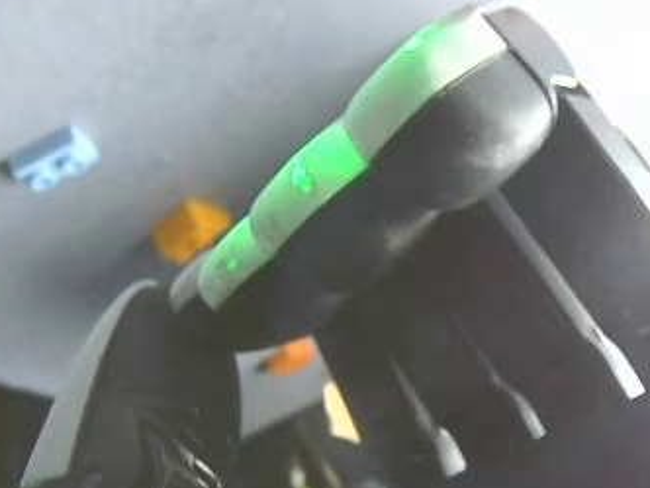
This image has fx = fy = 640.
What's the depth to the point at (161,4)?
The point at (161,4) sits about 11.1 inches away.
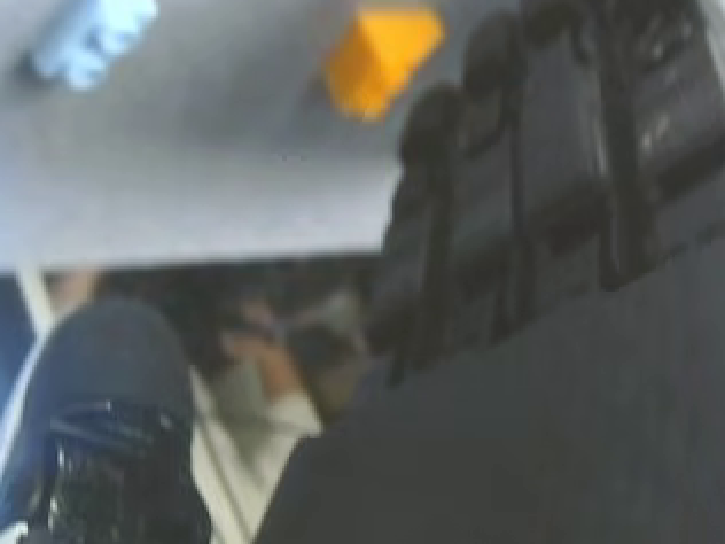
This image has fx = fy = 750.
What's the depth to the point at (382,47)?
The point at (382,47) sits about 9.6 inches away.
